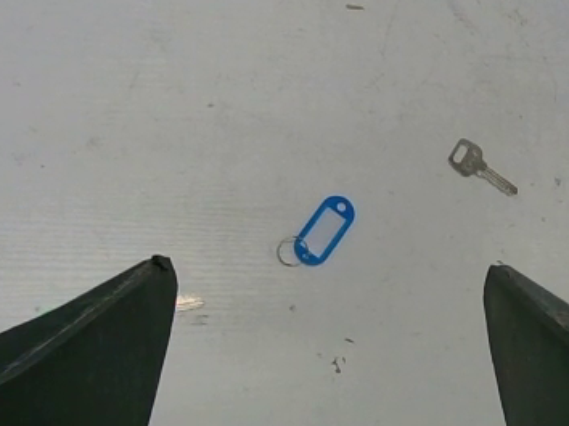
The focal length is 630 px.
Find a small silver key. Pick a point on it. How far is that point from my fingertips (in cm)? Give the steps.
Where the fingertips would meet: pixel (325, 276), depth ≈ 14.9 cm
Small silver key: pixel (466, 156), depth ≈ 42.5 cm
Ahead = object depth - fingertip depth = 42.5 - 14.9 = 27.6 cm
Right of the fingertips ≈ 8.5 cm
Down from the fingertips ≈ -4.8 cm
Straight-line distance = sqrt(ahead^2 + right^2 + down^2) = sqrt(27.6^2 + 8.5^2 + (-4.8)^2) = 29.3 cm
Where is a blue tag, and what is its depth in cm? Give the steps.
Location: (335, 211)
Edge pixels: (300, 261), (347, 200)
Apparent size = sqrt((347 - 300)^2 + (261 - 200)^2) = 77 px
True size ≈ 4.9 cm
Distance from the camera = focal length * true size / apparent size = 630 * 4.9 / 77 = 40.1 cm
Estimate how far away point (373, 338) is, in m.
0.379
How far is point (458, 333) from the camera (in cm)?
39.3
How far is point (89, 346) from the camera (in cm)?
10.3
